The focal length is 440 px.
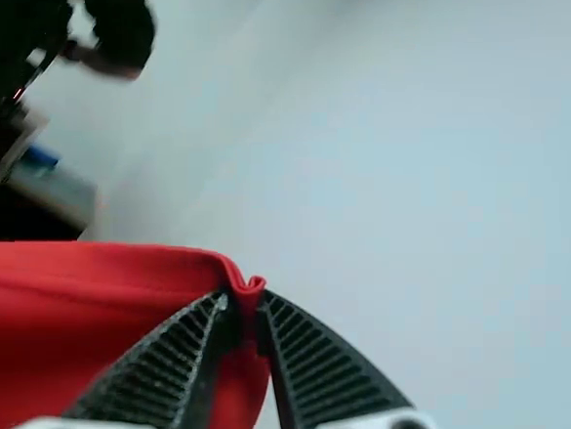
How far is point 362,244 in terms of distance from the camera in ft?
1.87

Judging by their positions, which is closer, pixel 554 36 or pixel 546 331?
pixel 546 331

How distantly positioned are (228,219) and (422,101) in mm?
365

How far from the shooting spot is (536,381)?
1.246ft

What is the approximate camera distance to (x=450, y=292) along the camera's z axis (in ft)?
1.53

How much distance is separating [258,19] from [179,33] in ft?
0.67

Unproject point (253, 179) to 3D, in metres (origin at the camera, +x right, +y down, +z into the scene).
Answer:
(-0.058, -0.063, 0.790)

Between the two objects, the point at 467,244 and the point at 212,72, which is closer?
the point at 467,244

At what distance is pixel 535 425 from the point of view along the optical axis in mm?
364

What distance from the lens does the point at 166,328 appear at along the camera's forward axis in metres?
0.10

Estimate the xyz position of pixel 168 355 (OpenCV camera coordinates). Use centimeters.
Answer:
(-2.6, 3.1, 9.8)

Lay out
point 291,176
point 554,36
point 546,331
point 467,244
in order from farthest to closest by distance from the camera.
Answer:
1. point 291,176
2. point 554,36
3. point 467,244
4. point 546,331

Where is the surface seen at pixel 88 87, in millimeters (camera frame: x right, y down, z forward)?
(-478, -308, 1069)

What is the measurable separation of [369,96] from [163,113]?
0.57m

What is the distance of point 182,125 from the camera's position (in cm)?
104.9

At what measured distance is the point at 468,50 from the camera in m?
0.66

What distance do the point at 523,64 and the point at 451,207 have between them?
223 millimetres

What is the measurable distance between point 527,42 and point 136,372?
669mm

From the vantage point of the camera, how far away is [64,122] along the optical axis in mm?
1064

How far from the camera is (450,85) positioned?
63.6 centimetres

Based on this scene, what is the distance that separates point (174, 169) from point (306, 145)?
35.2 centimetres

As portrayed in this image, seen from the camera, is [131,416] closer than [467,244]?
Yes

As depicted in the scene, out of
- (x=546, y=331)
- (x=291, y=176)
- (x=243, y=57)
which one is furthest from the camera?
(x=243, y=57)
